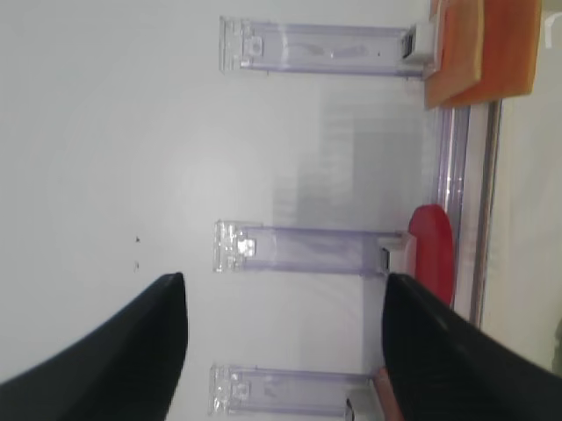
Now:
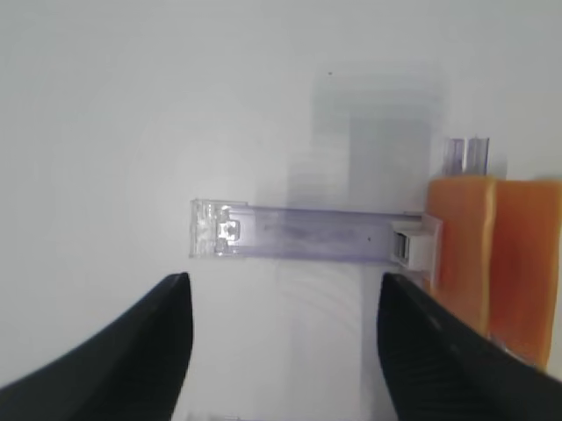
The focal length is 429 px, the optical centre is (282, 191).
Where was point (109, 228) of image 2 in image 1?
[146, 50]
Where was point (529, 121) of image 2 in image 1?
out of view
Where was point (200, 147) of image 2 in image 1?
out of view
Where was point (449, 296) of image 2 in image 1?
[448, 67]
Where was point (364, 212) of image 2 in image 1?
[374, 33]
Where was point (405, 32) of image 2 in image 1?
out of view
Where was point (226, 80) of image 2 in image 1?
out of view
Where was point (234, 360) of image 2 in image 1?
[258, 170]
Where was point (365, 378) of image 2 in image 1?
[373, 185]
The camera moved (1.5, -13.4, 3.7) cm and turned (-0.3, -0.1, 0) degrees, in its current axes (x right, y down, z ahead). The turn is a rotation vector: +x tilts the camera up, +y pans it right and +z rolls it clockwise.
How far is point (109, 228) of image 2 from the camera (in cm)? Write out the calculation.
Match in image 1: (146, 50)
Lens distortion: small
Corrected for the turn = (146, 50) rotated by (0.3, 0.1, 0) degrees = (147, 48)
Parallax in y = 48 - 228 = -180 px
Pixels from centre = 48 - 191 = -143 px
Depth = (focal length · move down - pixels from centre · move ahead) / parallax = (429 · (-13.4) - (-143) · 3.7) / (-180) = (-5748.6 - (-529.1)) / (-180) = -5219.5 / (-180) = 29.0 cm
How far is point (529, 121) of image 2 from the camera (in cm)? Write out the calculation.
Match in image 1: out of view, so can't triangulate
Depth by eye ≈ 27.6 cm
